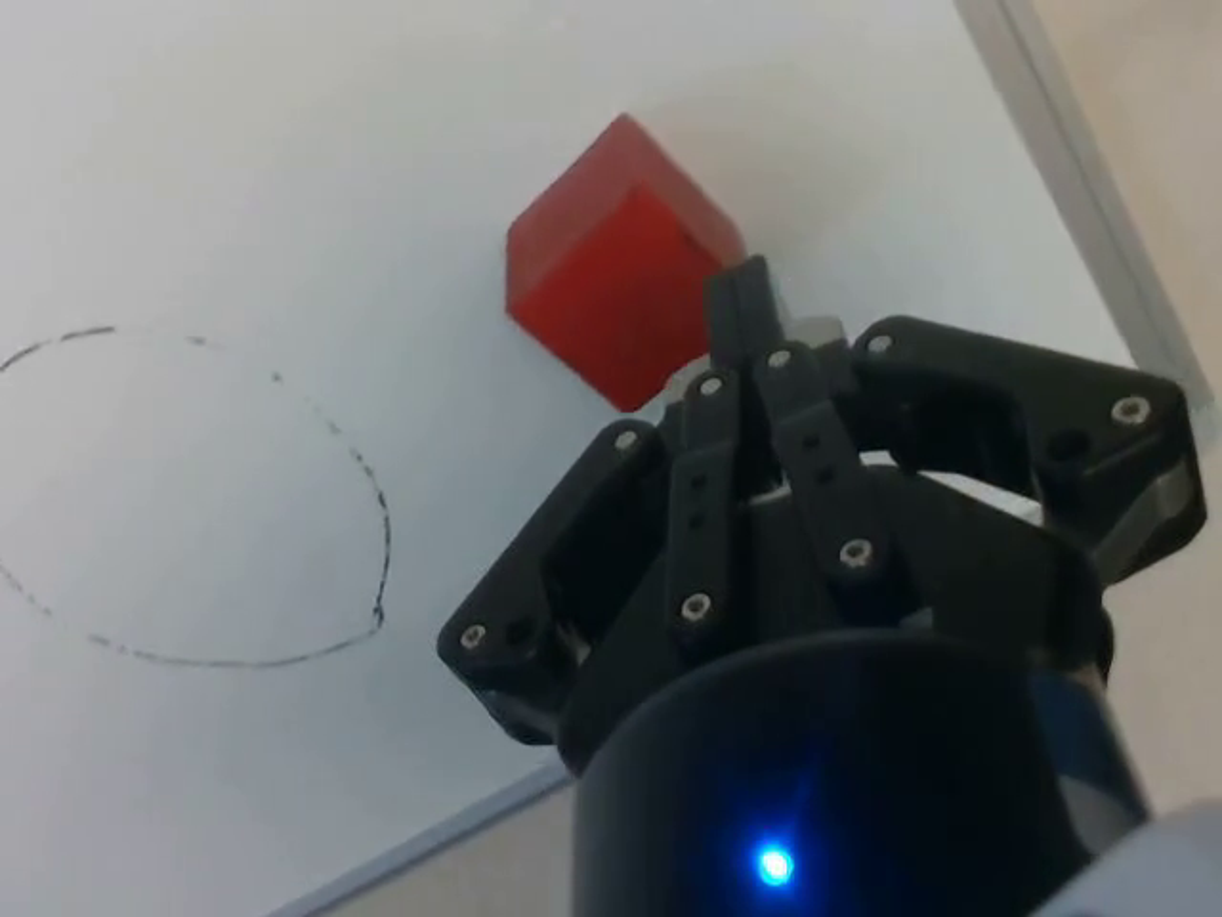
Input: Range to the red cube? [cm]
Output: 28.9
